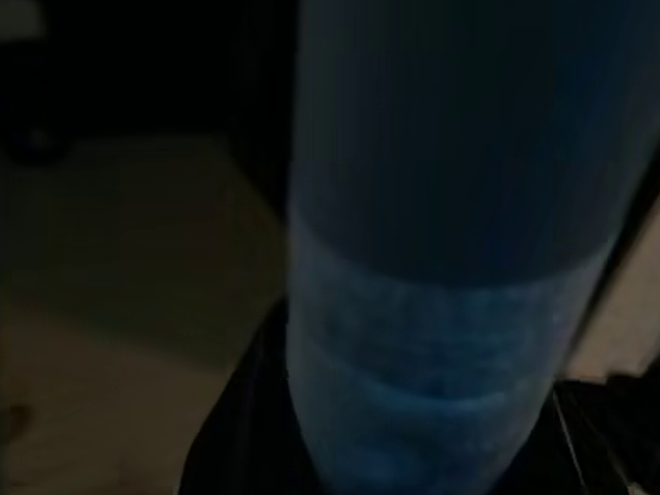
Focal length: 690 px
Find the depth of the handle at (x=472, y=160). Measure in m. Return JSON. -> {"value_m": 0.050}
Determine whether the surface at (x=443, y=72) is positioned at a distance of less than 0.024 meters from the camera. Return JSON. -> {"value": false}
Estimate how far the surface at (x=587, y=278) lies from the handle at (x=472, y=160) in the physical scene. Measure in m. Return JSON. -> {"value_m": 0.017}
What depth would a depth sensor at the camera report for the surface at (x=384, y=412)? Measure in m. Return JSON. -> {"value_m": 0.058}
